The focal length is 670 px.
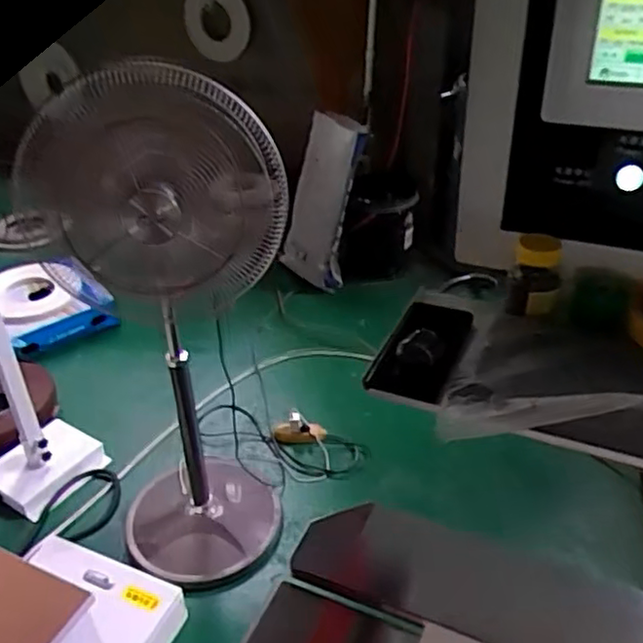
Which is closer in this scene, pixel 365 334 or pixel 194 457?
pixel 194 457

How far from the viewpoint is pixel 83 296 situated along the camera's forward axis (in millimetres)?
2305

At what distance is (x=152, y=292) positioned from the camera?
1287 mm

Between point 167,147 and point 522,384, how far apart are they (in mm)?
802

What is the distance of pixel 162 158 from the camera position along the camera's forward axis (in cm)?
121.0

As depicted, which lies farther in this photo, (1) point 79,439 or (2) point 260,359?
(2) point 260,359

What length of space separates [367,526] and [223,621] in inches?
40.79

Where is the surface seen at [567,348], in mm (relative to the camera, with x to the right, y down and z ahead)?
(254, 28, 695)

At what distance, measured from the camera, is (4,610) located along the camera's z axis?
885mm

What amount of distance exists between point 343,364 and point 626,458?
1591mm

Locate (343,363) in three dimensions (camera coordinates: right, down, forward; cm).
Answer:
(7.1, 13.7, 217.4)

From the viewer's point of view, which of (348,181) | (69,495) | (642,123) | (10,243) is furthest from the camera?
(10,243)

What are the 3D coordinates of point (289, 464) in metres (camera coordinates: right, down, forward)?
(-0.090, 0.405, 1.908)

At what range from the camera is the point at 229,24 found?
2195 mm

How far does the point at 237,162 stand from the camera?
111.4cm

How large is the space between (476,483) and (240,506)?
702 mm

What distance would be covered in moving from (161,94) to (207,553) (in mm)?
1115

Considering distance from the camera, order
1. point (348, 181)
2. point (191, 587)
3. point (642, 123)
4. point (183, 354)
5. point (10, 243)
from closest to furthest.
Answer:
1. point (642, 123)
2. point (183, 354)
3. point (191, 587)
4. point (348, 181)
5. point (10, 243)

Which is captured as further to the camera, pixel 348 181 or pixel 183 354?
pixel 348 181

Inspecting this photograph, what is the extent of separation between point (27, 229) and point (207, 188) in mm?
1708

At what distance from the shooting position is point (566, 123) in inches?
27.10

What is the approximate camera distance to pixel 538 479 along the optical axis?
75.27 inches

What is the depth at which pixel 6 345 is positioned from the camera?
1.874 metres
